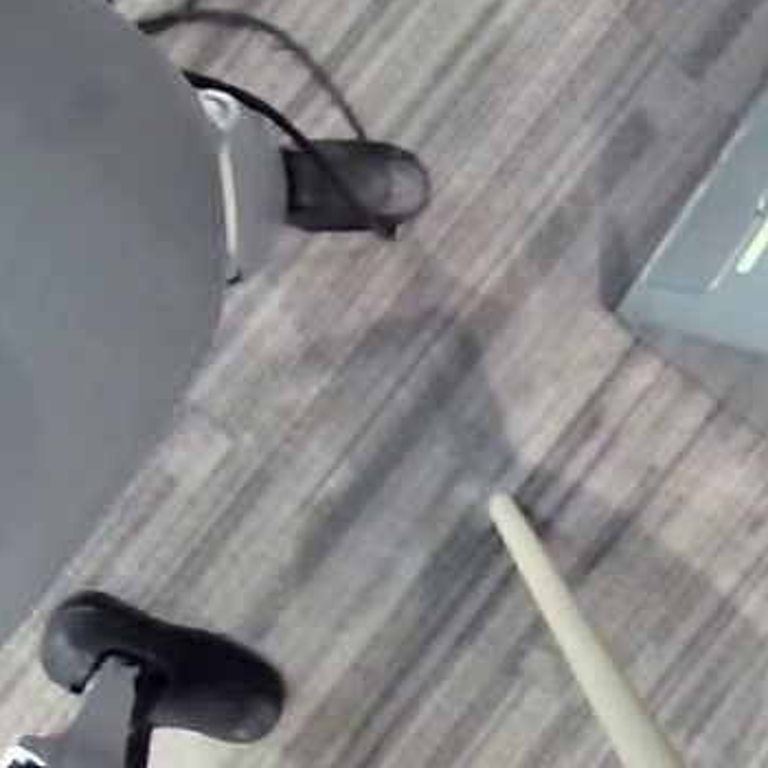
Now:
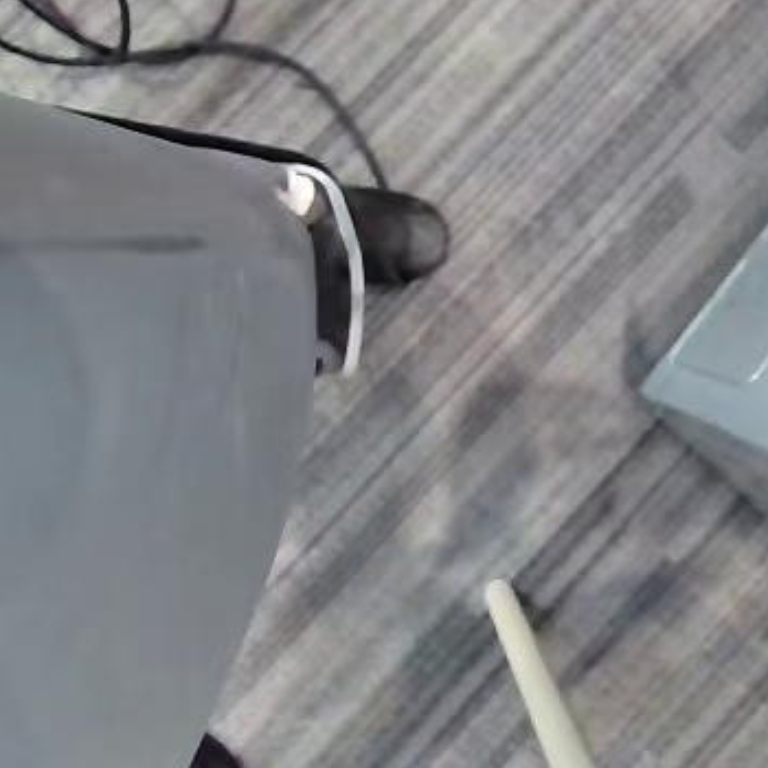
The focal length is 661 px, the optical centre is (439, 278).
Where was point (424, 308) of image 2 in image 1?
[412, 251]
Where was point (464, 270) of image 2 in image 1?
[445, 213]
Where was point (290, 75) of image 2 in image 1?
[265, 38]
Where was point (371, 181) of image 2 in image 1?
[350, 133]
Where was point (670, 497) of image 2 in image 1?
[653, 408]
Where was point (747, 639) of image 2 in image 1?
[733, 534]
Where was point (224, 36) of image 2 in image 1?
[199, 4]
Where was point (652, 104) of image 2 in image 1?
[610, 41]
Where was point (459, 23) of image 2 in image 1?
out of view
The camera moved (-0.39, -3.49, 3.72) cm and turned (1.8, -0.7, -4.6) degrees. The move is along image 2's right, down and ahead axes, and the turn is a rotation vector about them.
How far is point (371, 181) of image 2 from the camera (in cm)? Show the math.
Match in image 1: (350, 133)
Lens distortion: small
Without the rotation = (350, 133) rotated by (-1.8, 0.7, 4.6) degrees = (370, 149)
Disparity in y = 149 − 181 = -32 px
Pixels from centre = 149 − 278 = -129 px
Depth = (focal length × move down − pixels from centre × move ahead) / disparity = (661 × (-3.49) − (-129) × 3.72) / (-32) = (-2306.89 − (-479.88)) / (-32) = -1827.01 / (-32) = 57.1 cm
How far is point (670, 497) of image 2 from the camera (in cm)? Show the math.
Match in image 1: (653, 408)
Lens distortion: small
Without the rotation = (653, 408) rotated by (-1.8, 0.7, 4.6) degrees = (651, 448)
Disparity in y = 448 − 497 = -49 px
Pixels from centre = 448 − 278 = 170 px
Depth = (focal length × move down − pixels from centre × move ahead) / disparity = (661 × (-3.49) − 170 × 3.72) / (-49) = (-2306.89 − 632.4) / (-49) = -2939.29 / (-49) = 60.0 cm
